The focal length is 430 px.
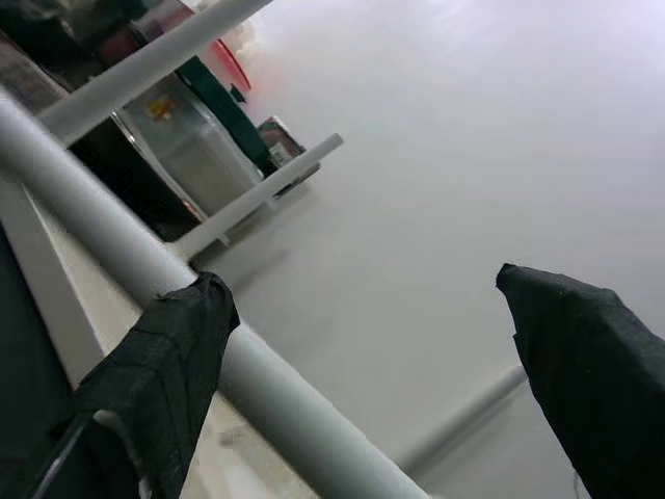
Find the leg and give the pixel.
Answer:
(125,260)

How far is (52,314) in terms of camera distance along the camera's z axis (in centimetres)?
33.5

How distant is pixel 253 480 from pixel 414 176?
0.639m

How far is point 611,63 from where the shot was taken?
0.898 metres

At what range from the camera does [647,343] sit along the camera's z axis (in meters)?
0.064

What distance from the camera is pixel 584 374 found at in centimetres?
7.2

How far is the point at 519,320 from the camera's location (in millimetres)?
94

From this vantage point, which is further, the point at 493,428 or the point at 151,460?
the point at 493,428

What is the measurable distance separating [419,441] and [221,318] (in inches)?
23.77

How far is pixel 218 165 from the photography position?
79.9 cm

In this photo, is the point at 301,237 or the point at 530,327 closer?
the point at 530,327

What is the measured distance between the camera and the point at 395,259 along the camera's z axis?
0.805 m

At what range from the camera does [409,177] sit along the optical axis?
889mm

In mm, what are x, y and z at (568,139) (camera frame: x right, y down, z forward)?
(458, -213, 837)

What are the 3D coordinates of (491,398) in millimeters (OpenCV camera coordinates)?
(225, 225, 620)

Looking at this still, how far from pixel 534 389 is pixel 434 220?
754 millimetres

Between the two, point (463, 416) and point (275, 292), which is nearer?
point (463, 416)

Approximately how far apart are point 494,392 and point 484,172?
437mm
